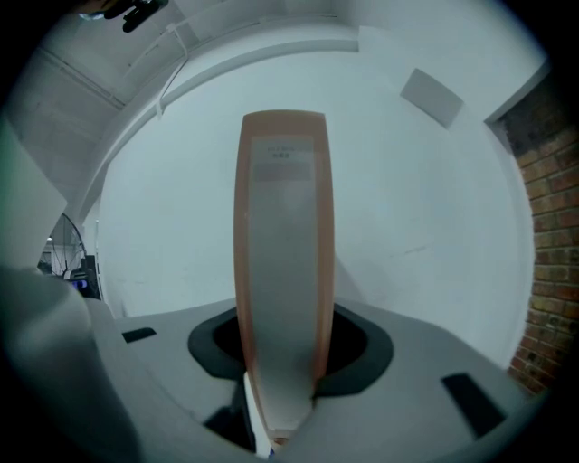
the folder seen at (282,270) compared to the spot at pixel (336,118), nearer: folder seen at (282,270)
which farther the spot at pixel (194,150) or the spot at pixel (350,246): spot at pixel (194,150)
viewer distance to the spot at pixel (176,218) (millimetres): 386
